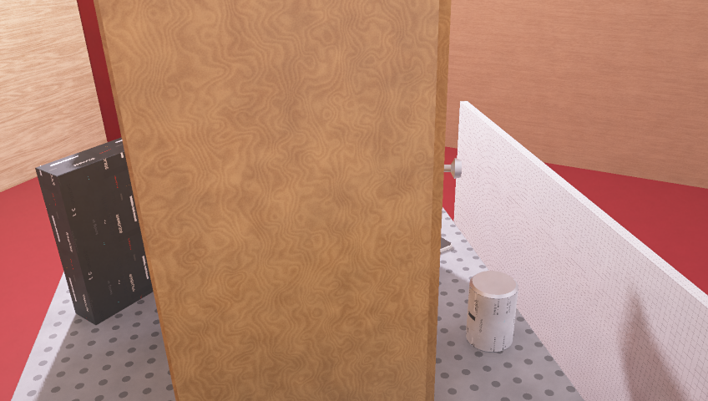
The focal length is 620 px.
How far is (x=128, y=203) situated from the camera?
1050mm

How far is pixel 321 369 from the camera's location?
2.395 ft

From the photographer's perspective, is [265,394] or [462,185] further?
[462,185]

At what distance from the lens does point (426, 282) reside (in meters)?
0.74

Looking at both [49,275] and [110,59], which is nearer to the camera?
[110,59]

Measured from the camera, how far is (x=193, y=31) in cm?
52.1

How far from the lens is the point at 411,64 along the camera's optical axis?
610 mm

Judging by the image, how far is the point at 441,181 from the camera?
68.5cm

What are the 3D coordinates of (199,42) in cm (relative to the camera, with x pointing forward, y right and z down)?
(52.6, -13.2, -13.5)

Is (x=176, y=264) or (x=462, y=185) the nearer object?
(x=176, y=264)

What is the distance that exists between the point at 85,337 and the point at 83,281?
3.77 inches

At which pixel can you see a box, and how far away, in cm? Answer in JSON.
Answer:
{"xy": [96, 230], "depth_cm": 101.0}

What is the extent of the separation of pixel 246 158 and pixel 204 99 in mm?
69

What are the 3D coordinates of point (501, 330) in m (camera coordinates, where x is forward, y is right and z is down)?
(0.945, 0.226, 0.199)

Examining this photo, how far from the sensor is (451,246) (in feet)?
4.11

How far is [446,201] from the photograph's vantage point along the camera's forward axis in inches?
115.36

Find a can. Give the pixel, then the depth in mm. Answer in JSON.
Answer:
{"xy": [491, 311], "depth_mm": 929}

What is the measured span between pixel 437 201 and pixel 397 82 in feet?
0.51

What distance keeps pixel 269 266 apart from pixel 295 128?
152 mm
